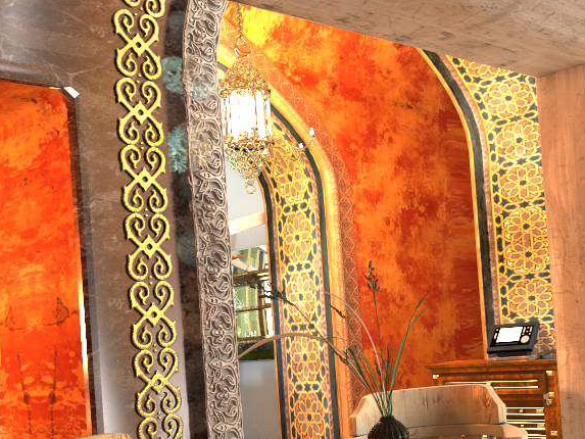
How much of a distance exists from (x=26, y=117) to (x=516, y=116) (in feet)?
14.4

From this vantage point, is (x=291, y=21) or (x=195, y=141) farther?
(x=291, y=21)

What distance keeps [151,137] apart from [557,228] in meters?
2.19

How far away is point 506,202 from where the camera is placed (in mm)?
7750

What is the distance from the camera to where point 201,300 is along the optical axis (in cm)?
464

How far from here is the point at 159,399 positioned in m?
4.52

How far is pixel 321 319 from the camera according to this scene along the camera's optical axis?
9728mm

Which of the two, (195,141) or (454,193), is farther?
(454,193)

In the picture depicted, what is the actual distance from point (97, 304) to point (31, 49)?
4.03ft

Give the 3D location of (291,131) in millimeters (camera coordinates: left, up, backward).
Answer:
(11, 945, -9681)

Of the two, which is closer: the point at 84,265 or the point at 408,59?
the point at 84,265

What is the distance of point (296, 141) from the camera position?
976 cm

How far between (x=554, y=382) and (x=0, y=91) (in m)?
4.60

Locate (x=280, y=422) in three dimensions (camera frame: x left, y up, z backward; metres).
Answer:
(0.11, -2.39, -10.25)

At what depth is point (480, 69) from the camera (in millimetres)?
7652

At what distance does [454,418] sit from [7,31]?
2.71 meters

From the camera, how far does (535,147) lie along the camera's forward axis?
7529mm

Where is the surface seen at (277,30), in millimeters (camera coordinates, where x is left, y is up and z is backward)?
(167, 1952, -9415)

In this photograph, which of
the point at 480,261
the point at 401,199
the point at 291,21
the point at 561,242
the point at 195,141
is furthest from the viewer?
the point at 401,199

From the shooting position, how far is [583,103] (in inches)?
139

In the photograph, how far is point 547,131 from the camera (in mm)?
3675

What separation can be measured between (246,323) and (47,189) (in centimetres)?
723

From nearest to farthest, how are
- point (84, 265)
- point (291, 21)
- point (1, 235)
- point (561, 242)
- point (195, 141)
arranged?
point (561, 242)
point (84, 265)
point (195, 141)
point (1, 235)
point (291, 21)
